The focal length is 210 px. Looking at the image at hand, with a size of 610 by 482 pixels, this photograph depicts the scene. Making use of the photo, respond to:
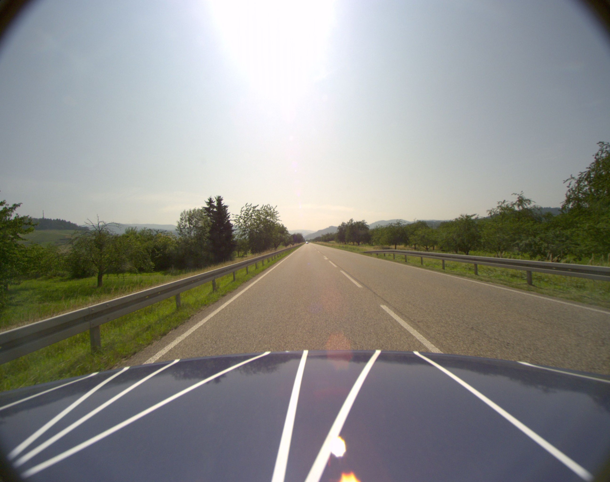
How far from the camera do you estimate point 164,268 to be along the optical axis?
1462 inches

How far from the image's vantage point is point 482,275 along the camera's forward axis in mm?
9807

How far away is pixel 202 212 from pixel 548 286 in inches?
1736

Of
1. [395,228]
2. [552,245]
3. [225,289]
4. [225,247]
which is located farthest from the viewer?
[395,228]

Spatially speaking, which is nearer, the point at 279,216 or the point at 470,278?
the point at 470,278

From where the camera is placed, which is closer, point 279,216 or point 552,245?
point 552,245

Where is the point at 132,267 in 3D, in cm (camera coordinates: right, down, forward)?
(-1792, 248, 2211)

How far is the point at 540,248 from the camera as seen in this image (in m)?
18.9

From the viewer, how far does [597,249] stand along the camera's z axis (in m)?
16.0

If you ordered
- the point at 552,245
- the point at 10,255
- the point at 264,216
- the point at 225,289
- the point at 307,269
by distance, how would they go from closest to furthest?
the point at 225,289, the point at 307,269, the point at 10,255, the point at 552,245, the point at 264,216

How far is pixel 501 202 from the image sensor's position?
1677 inches

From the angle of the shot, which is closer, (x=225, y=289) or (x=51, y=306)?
(x=225, y=289)

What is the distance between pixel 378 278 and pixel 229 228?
43353 millimetres

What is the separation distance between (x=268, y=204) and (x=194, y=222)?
544 inches

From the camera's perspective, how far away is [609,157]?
21681mm

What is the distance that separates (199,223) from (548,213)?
62.9 m

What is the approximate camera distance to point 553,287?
7.06 metres

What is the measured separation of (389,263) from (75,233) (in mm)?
29159

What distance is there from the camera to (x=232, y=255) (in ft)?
164

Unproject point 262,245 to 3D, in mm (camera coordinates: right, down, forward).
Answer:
(-6756, 373, 33061)

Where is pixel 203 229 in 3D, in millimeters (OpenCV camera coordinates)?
(-18937, -2623, 39432)

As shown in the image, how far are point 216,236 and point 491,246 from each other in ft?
151

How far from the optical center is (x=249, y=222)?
120ft
